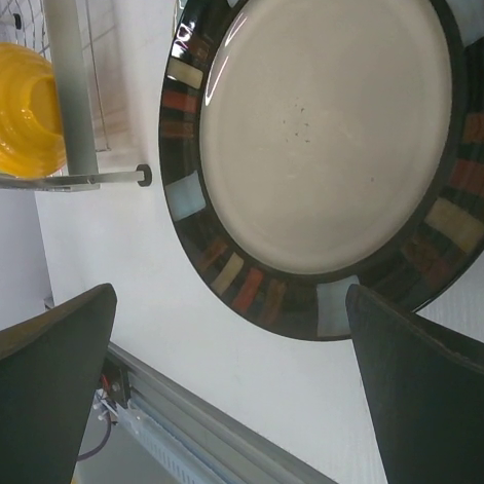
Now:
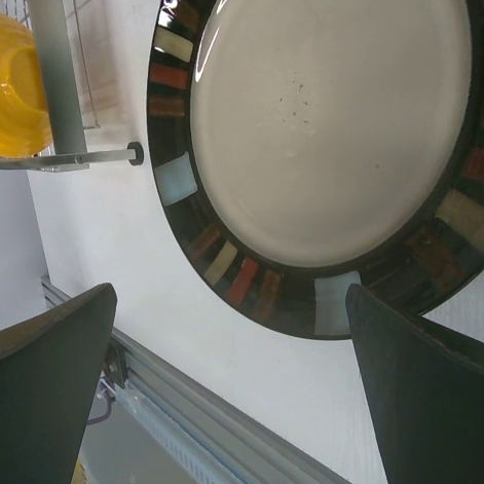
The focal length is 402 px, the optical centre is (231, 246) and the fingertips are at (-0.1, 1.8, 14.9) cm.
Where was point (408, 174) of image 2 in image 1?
[400, 186]
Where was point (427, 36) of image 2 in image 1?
[414, 65]
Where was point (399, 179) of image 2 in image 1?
[392, 190]
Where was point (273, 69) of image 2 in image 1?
[277, 94]
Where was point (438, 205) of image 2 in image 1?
[427, 211]
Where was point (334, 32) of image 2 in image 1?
[332, 61]
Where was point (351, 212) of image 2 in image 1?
[350, 221]
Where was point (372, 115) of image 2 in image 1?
[366, 134]
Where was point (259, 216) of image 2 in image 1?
[264, 228]
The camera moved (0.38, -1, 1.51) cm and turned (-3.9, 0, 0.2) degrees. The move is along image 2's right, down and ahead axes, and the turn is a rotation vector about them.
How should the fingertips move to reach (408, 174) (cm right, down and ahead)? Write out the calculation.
In image 1: (400, 186)
Lens distortion: small
With the camera's turn undone = (400, 186) rotated by (3.9, 0, -0.2) degrees = (402, 157)
Disparity in y = 157 - 174 = -17 px
Pixels from centre = 157 - 246 = -89 px
Depth = (focal length * move down - pixels from centre * move ahead) / disparity = (402 * (-1) - (-89) * 1.51) / (-17) = (-402 - (-134.39)) / (-17) = -267.61 / (-17) = 15.7 cm
Right of the camera = (x - centre x) * depth / focal length = (408 - 231) * 15.7 / 402 = 6.9 cm
Down from the camera = (y - centre y) * depth / focal length = (174 - 246) * 15.7 / 402 = -2.8 cm
From the fingertips = (right, down, depth) - fingertips = (6.9, -2.8, 15.7) - (-0.1, 1.8, 14.9) = (7.0, -4.6, 0.8) cm
Would the fingertips close on that exact spot? no
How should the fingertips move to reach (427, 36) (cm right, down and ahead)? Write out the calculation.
In image 1: (414, 65)
Lens distortion: small
With the camera's turn undone = (414, 65) rotated by (3.9, 0, -0.2) degrees = (420, 30)
Disparity in x = 420 - 427 = -7 px, too small to triangulate
Depth by eye ≈ 14.6 cm
Right of the camera = (x - centre x) * depth / focal length = (427 - 231) * 14.6 / 402 = 7.1 cm
Down from the camera = (y - centre y) * depth / focal length = (36 - 246) * 14.6 / 402 = -7.6 cm
From the fingertips = (right, down, depth) - fingertips = (7.1, -7.6, 14.6) - (-0.1, 1.8, 14.9) = (7.2, -9.4, -0.3) cm
Would the fingertips close on that exact spot? no
